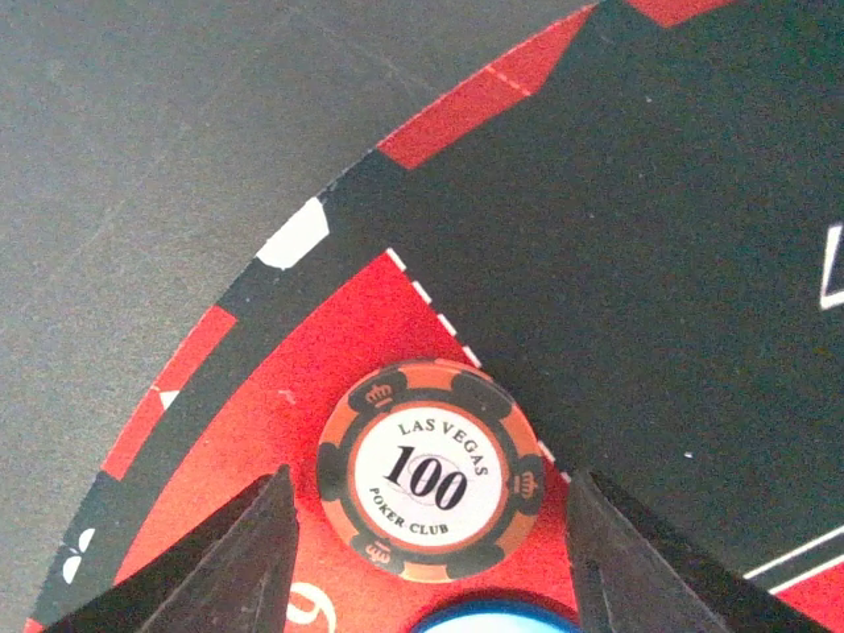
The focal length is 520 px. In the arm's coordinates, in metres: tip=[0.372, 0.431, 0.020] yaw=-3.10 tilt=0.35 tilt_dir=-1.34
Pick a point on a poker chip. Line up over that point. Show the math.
Poker chip: pixel (431, 474)
Spot straight below the gripper: (431, 497)
Error right in the picture ≈ 0.001 m
Error up in the picture ≈ 0.007 m
Picture right, in the arm's axes = (cos(yaw), sin(yaw)) = (cos(-3.10), sin(-3.10)) = (-0.999, -0.042)
Picture up, in the arm's axes = (-sin(yaw), cos(yaw)) = (0.042, -0.999)
Move = error right × picture right + error up × picture up = 0.001 × (-0.999, -0.042) + 0.007 × (0.042, -0.999) = (-0.001, -0.007) m
Target = tip + move = (0.372, 0.431) + (-0.001, -0.007) = (0.371, 0.424) m
Length of the move = √((-0.001)² + (-0.007)²) = 0.007 m
Lined up before moving (within 0.02 m)? 0.007 < 0.02, so yes
